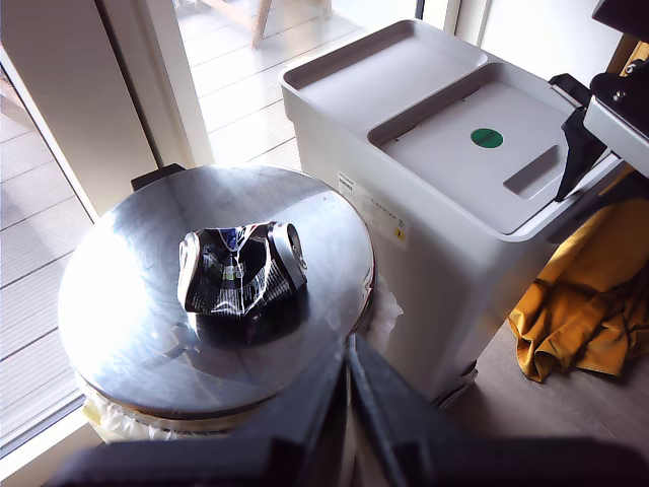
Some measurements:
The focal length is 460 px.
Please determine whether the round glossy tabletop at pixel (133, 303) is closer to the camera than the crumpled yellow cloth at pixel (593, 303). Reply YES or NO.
YES
